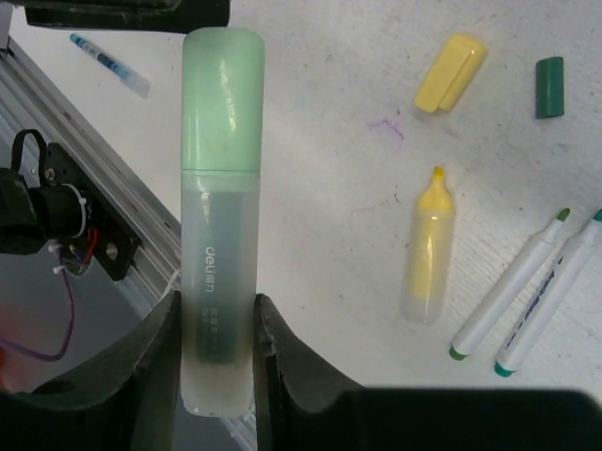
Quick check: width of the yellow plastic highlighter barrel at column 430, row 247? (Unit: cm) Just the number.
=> 2.6
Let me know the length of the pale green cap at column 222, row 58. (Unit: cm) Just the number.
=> 3.9
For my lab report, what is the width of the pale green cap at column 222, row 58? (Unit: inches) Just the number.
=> 0.9
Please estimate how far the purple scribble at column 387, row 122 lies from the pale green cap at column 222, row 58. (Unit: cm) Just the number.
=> 21.1
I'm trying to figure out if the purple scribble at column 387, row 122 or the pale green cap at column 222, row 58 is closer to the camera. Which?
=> pale green cap
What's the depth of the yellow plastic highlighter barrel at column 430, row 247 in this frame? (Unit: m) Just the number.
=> 0.286
